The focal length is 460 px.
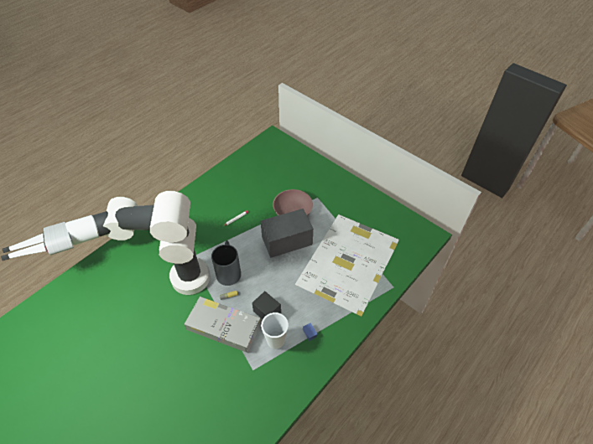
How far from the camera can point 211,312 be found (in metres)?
1.239

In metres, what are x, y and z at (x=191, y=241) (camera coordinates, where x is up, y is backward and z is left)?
(-0.050, -1.166, 0.268)

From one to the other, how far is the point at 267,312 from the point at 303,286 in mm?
154

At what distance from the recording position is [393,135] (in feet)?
8.720

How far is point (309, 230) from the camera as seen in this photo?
4.443 feet

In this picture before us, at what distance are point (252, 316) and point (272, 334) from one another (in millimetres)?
74

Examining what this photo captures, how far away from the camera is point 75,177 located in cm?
243.8

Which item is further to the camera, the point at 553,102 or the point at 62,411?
the point at 553,102

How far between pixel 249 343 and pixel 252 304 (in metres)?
0.103

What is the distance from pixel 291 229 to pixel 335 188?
0.293 meters

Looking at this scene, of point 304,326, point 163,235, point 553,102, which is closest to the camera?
point 163,235

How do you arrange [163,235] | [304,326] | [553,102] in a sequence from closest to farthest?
1. [163,235]
2. [304,326]
3. [553,102]

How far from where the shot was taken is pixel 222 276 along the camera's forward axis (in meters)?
1.294

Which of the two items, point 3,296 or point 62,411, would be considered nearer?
point 62,411

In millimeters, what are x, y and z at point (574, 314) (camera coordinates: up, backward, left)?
(-395, -1968, -1183)

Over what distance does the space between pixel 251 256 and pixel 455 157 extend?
1607 mm

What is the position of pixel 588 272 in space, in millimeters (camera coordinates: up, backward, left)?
(-231, -2096, -1327)

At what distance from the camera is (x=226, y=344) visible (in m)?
1.219

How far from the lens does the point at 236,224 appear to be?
4.817 ft

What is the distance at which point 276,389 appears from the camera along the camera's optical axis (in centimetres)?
115.2

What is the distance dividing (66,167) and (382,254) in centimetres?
190.4

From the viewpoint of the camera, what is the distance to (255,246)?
1.417 m
